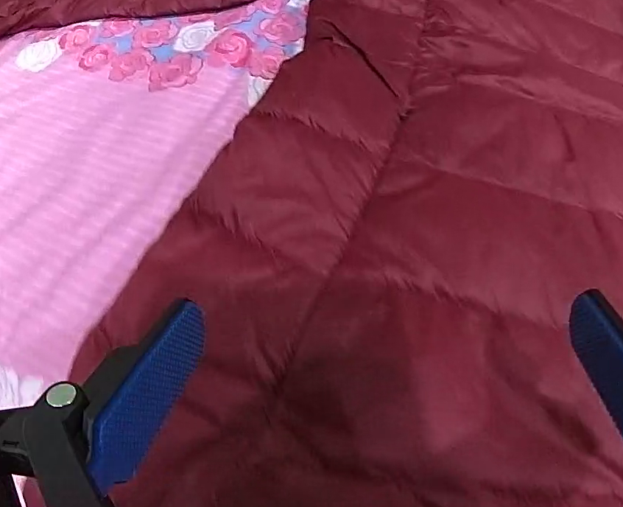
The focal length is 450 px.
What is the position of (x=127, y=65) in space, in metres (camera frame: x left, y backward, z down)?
(0.125, -0.262, -0.115)

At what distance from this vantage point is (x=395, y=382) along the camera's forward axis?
15.0 cm

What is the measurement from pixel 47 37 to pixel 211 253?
25.6 cm

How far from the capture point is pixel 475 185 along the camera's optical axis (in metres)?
0.191

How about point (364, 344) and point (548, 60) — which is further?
point (548, 60)

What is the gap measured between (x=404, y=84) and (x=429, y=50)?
0.117ft

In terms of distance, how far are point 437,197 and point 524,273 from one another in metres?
0.050

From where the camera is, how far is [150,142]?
227 mm

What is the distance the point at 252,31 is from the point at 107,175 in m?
0.135

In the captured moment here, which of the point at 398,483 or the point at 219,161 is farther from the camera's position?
the point at 219,161

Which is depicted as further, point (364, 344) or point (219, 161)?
point (219, 161)

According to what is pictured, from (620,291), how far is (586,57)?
0.573 feet

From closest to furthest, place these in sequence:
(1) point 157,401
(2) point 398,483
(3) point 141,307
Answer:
(1) point 157,401 < (2) point 398,483 < (3) point 141,307

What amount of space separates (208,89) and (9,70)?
176 millimetres

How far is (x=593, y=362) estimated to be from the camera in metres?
0.091

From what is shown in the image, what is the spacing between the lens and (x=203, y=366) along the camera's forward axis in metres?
0.157

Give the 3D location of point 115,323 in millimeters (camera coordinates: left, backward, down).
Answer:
(75, -162, 29)

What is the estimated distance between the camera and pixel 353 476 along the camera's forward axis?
13.6 cm

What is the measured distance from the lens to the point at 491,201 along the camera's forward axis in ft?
0.610

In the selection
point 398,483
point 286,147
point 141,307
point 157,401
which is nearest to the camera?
point 157,401

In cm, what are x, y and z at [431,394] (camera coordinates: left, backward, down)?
(-3.9, -14.6, 4.9)

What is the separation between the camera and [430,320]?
160mm

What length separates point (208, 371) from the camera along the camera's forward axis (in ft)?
0.513
